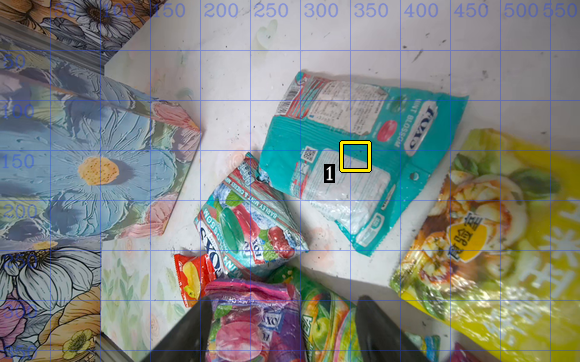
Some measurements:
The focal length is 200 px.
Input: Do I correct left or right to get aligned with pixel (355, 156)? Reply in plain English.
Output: For pixel (355, 156), it's right.
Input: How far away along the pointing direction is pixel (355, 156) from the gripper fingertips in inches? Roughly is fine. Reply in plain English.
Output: Pixel (355, 156) is 4 in ahead.
